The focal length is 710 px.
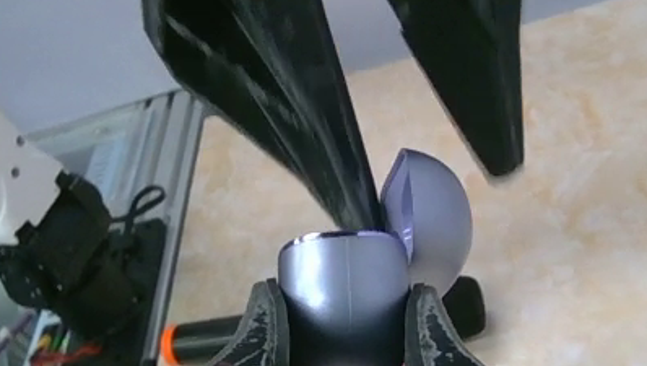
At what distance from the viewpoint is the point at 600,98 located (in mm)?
581

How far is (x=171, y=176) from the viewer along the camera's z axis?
0.722 metres

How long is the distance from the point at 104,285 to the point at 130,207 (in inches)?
4.65

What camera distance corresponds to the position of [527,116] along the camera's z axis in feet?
1.964

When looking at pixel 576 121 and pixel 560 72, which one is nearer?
pixel 576 121

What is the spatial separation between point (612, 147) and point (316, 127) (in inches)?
17.60

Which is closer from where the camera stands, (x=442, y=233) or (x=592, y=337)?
(x=442, y=233)

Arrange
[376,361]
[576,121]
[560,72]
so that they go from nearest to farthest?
[376,361] → [576,121] → [560,72]

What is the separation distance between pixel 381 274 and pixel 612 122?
484 millimetres

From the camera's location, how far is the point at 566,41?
0.646 metres

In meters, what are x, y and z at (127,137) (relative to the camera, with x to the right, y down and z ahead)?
(-0.215, -0.050, 0.801)

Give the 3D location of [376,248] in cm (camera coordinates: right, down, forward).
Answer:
(1.0, 1.3, 13.4)

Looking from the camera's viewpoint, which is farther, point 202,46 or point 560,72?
point 560,72

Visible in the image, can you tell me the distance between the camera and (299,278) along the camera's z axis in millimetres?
133

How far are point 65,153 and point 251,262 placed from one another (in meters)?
0.337

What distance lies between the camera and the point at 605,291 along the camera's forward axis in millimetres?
459

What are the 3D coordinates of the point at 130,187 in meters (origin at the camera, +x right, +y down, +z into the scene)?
(-0.193, 0.006, 0.730)

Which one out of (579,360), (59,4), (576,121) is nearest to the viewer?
(579,360)

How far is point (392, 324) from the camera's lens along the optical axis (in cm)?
13.2

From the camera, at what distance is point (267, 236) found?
61.6 cm

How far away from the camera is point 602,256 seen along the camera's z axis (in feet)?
1.567

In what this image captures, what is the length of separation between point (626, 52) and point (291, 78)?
1.781 ft

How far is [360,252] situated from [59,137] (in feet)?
2.591
